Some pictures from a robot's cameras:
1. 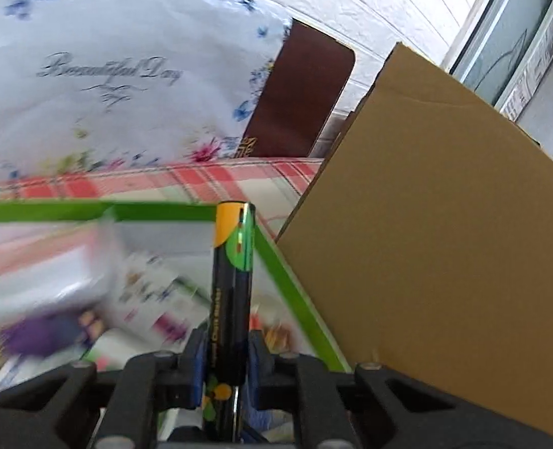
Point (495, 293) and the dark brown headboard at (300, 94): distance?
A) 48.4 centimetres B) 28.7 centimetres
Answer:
A
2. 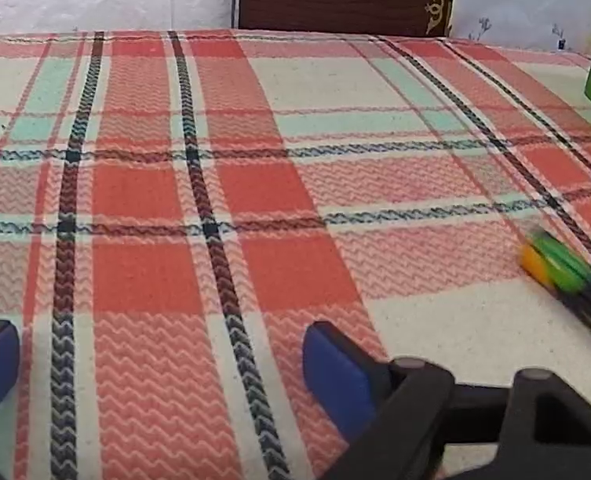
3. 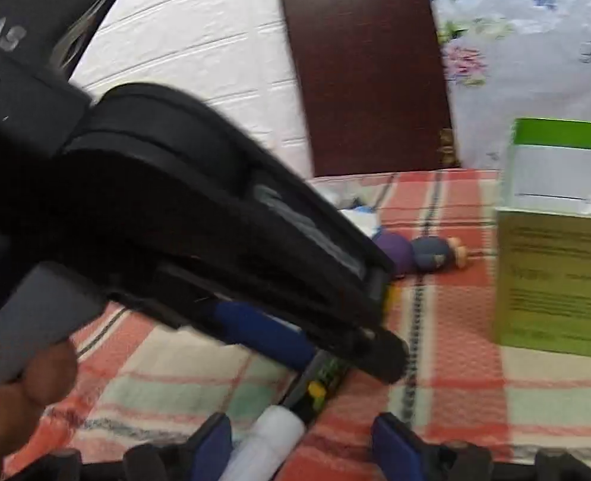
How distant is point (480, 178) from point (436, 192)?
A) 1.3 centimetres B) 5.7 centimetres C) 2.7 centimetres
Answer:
B
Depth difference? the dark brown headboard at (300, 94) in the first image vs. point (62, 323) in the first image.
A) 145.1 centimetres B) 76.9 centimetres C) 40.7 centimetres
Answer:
C
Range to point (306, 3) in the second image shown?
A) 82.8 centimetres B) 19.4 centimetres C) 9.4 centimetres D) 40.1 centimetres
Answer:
D
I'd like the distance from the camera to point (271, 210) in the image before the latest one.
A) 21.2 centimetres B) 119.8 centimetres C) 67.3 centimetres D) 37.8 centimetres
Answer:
A
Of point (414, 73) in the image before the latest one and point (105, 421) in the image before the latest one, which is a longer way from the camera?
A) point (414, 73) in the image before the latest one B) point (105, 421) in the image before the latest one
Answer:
A
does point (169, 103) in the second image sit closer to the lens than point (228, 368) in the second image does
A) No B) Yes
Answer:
A
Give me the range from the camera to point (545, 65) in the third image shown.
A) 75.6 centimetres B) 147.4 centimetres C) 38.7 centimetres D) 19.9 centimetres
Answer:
C
